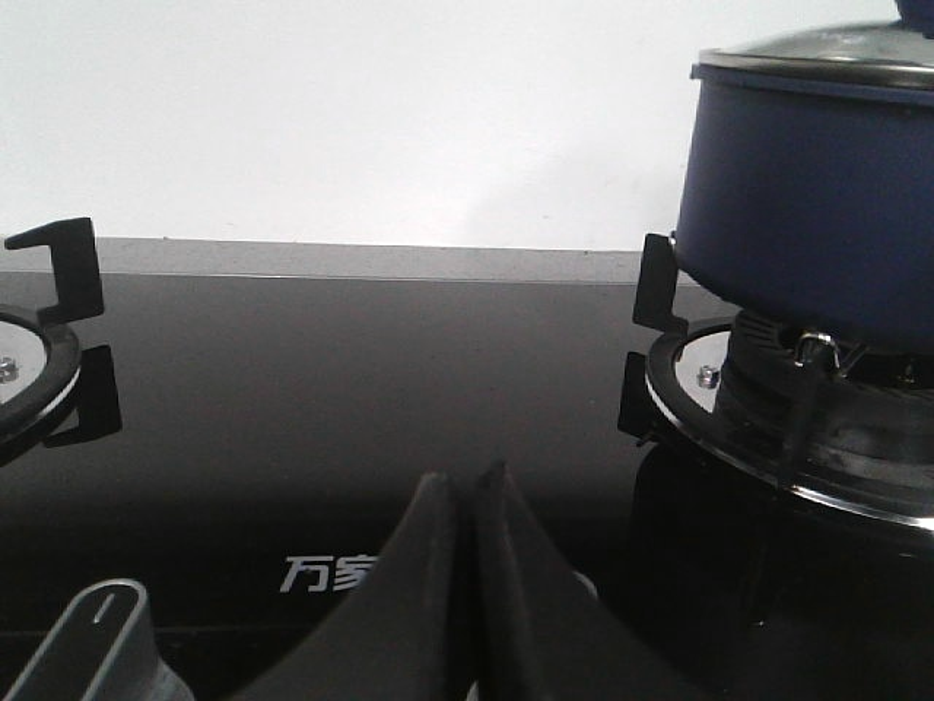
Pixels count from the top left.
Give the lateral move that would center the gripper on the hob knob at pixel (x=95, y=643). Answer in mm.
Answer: 76 left
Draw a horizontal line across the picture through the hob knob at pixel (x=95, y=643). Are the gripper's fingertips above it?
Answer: yes
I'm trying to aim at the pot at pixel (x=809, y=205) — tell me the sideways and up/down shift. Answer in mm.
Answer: 118 right and 23 up
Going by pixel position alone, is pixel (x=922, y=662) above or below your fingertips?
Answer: below
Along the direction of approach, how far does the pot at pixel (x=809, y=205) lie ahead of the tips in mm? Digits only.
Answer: 145
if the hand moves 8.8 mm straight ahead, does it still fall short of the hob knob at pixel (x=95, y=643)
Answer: yes
